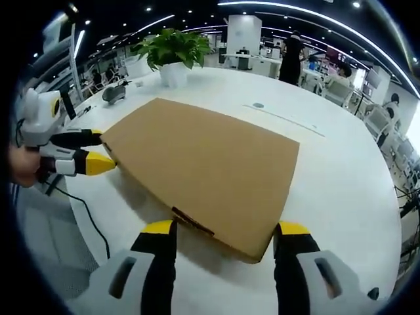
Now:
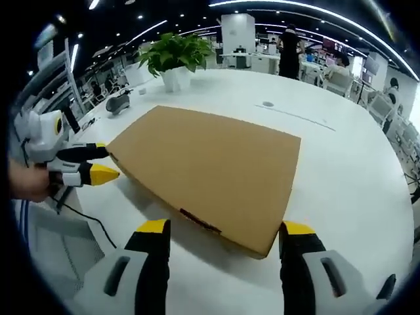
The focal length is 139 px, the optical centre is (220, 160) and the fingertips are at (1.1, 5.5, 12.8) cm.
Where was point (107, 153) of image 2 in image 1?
[101, 142]
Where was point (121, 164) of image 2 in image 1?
[114, 155]
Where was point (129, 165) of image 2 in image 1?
[123, 156]
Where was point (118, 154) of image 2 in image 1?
[112, 145]
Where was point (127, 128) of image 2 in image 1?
[125, 117]
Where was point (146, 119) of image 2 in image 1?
[144, 110]
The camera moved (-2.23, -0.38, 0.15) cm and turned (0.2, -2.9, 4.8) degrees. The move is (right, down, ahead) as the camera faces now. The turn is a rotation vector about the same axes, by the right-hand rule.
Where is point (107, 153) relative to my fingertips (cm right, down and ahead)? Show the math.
Match in image 1: (101, 142)
Lens distortion: too large to triangulate
Depth by eye ≈ 19.8 cm
Right of the camera ≈ -21.4 cm
Down from the camera ≈ -1.3 cm
From the fingertips = (right, down, depth) - fingertips = (-21.4, -1.3, 19.8) - (1.1, 5.5, 12.8) = (-22.5, -6.8, 7.0) cm
Would closing now pinch that exact spot? no
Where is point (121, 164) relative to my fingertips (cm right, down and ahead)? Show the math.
Match in image 1: (114, 155)
Lens distortion: too large to triangulate
Depth by eye ≈ 15.9 cm
Right of the camera ≈ -14.1 cm
Down from the camera ≈ 0.6 cm
From the fingertips = (right, down, depth) - fingertips = (-14.1, 0.6, 15.9) - (1.1, 5.5, 12.8) = (-15.2, -4.9, 3.1) cm
Would closing now pinch that exact spot? no
